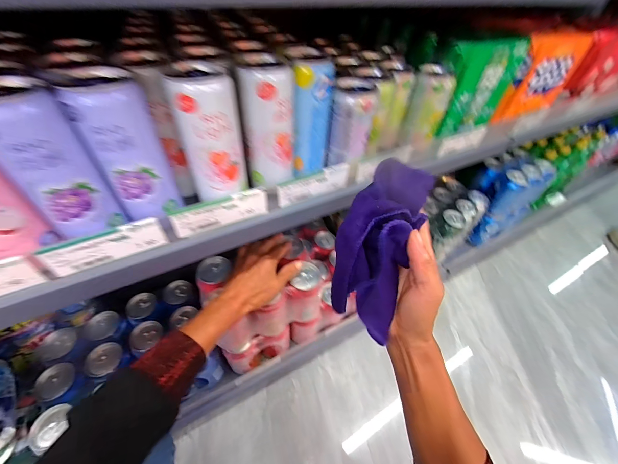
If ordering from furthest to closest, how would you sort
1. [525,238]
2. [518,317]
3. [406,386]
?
[525,238]
[518,317]
[406,386]

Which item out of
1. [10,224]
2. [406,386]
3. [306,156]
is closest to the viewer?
[10,224]

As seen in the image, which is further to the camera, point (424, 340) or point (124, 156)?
point (424, 340)

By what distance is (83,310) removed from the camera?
495 millimetres

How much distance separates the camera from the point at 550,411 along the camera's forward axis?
652 mm

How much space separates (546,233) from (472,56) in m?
1.095

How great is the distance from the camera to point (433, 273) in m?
0.243

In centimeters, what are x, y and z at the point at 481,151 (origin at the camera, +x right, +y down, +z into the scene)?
(32.8, -15.4, 50.0)

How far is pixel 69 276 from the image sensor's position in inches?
9.89

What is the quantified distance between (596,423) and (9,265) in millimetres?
1099

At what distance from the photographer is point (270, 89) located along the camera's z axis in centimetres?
25.1

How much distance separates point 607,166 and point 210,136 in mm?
1733

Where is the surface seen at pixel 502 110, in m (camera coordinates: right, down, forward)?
(0.369, -0.232, 0.502)

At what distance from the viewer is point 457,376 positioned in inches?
26.74

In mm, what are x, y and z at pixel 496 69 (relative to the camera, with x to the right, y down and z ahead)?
(296, -257, 415)

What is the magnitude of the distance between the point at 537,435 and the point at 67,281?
0.945 m

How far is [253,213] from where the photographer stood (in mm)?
315

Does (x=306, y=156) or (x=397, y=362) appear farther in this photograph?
(x=306, y=156)

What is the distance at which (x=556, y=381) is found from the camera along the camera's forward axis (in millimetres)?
692

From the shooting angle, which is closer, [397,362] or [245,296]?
[397,362]

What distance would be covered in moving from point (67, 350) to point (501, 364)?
0.984 metres

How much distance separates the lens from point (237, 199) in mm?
291

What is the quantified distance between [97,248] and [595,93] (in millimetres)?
1033
